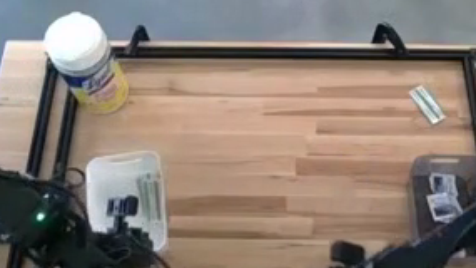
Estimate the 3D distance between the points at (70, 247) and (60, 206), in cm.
5.5
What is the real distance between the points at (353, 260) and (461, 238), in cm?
26.5
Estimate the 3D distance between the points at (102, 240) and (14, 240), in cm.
14.0
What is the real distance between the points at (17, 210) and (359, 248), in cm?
55.7
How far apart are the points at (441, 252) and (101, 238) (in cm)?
48.3
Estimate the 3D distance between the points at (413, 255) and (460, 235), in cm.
7.2
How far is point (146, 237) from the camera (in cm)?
79.0
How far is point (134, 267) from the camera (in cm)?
77.5
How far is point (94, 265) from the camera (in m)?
0.685
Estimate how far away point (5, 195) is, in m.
0.682
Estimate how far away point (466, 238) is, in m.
0.687
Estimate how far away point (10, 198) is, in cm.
68.2
